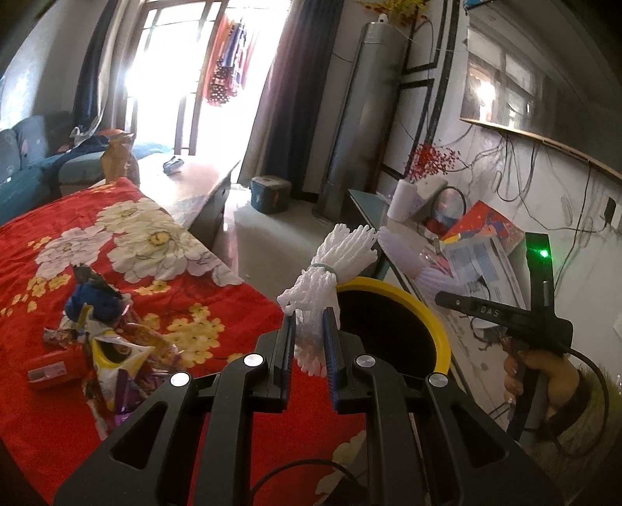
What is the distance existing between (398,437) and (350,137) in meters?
1.899

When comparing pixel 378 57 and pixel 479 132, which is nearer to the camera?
pixel 479 132

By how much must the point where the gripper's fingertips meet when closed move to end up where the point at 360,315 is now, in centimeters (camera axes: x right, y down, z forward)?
(10.7, 9.2, 35.5)

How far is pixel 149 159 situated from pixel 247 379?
1.730m

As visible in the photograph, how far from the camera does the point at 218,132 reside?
7.646 feet

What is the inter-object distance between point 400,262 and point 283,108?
1883 mm

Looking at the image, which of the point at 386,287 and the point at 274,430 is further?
the point at 386,287

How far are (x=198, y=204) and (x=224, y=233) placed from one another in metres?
0.698

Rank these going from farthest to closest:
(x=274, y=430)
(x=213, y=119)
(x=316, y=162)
1. (x=213, y=119)
2. (x=316, y=162)
3. (x=274, y=430)

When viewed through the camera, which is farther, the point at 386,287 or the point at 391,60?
the point at 391,60

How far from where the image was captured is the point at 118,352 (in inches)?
5.80

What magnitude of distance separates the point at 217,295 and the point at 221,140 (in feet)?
8.722

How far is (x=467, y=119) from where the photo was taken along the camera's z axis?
2.564ft

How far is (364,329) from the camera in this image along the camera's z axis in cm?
50.0

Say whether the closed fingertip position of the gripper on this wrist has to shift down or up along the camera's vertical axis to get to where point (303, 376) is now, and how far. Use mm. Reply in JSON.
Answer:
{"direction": "down", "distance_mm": 77}

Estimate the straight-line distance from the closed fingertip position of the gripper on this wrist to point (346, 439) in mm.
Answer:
125

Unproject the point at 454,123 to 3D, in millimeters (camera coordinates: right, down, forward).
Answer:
(777, -706, 965)

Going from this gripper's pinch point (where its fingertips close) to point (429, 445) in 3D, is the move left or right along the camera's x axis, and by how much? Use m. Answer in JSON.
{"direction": "right", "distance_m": 0.034}

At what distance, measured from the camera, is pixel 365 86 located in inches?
56.11

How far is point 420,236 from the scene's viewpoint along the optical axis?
991mm

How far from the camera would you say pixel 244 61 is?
199.1 cm

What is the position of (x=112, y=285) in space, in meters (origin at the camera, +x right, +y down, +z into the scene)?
(-0.246, 0.037, 0.221)

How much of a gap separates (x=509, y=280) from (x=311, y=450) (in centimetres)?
77.1

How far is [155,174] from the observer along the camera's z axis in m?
1.019

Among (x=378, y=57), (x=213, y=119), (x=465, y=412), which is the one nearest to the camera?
(x=465, y=412)

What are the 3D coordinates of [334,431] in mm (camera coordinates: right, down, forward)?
(21, 146, 158)

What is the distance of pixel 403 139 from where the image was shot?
5.002 feet
